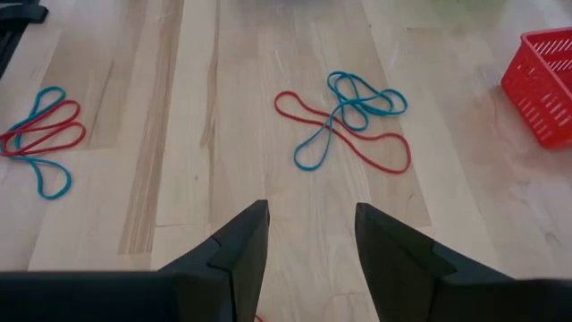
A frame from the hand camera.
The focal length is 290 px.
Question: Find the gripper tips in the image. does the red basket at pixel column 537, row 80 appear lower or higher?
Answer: higher

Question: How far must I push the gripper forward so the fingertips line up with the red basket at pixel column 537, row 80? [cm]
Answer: 18.5

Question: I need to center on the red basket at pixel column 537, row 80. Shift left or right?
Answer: right

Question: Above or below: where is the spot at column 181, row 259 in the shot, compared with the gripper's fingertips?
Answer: below

